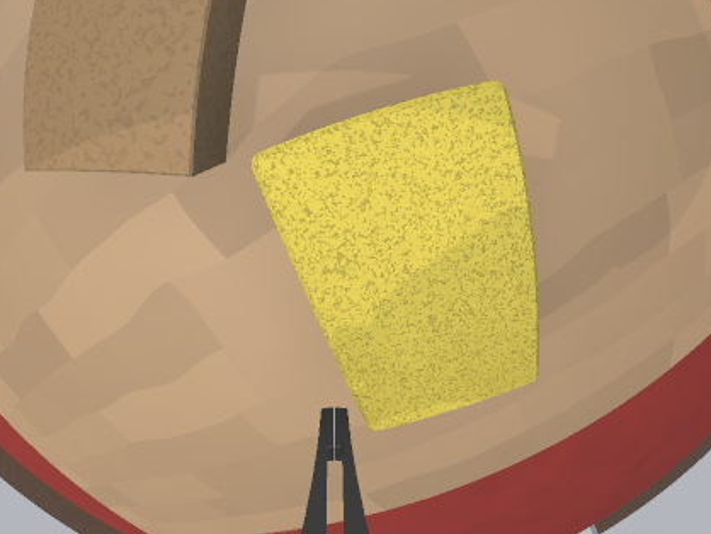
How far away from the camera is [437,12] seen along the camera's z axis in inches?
3.83

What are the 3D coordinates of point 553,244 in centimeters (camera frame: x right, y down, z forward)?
(8.7, -1.0, 13.5)

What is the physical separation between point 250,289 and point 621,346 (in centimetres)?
21.2

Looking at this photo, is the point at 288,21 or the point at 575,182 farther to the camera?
the point at 575,182

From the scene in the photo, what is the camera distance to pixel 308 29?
0.324 ft

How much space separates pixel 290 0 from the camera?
0.307 ft

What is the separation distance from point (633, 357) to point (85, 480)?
18.52 inches

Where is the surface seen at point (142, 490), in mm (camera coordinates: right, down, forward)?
(-182, 194, 215)

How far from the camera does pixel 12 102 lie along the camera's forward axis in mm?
92

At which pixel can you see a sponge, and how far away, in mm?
(414, 249), 97 mm

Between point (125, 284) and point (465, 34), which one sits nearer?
point (465, 34)

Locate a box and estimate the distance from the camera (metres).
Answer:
[133, 60], 0.071 metres

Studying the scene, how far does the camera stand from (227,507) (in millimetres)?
219

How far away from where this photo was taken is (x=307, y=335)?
0.149 meters

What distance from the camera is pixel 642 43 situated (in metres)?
0.096

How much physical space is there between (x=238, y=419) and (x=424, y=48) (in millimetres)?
195

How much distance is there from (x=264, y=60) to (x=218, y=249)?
2.92 inches

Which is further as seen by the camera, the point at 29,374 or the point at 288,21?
the point at 29,374

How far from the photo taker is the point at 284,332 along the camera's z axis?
0.484 feet
